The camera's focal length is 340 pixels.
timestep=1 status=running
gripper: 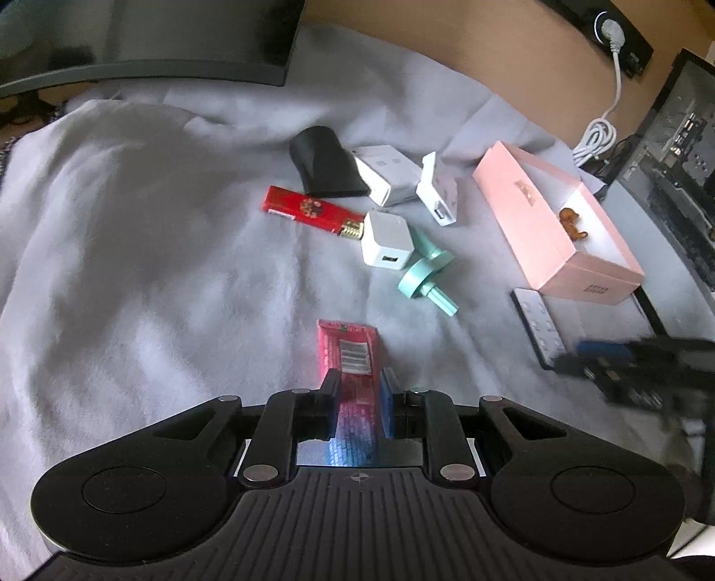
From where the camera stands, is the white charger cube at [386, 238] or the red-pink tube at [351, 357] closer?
The red-pink tube.

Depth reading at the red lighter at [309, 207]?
249 millimeters.

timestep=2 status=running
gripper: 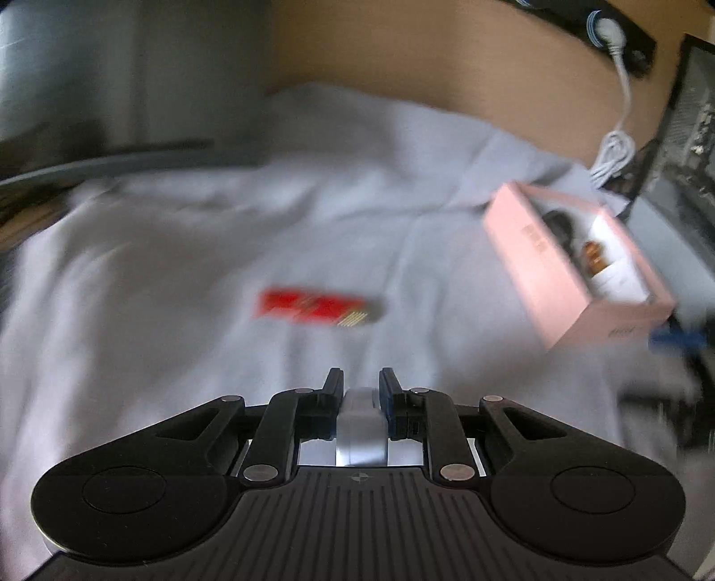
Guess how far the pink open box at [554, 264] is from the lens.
274 millimeters.

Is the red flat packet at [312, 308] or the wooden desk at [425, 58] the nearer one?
The red flat packet.

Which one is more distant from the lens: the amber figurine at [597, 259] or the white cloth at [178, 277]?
The amber figurine.

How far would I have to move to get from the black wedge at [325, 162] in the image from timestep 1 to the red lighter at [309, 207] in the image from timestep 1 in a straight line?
50 millimeters.

